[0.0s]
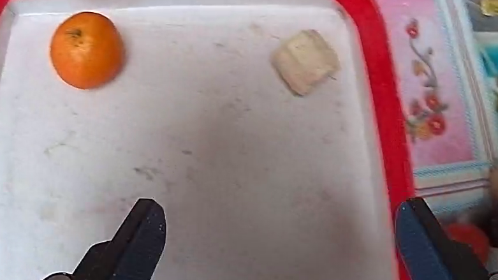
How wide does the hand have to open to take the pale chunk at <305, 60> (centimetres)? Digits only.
2.8
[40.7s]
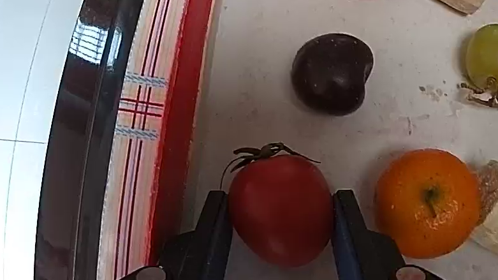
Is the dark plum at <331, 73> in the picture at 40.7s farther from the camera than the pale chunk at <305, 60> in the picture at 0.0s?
nope
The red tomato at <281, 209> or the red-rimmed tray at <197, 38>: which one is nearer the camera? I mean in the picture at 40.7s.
red tomato
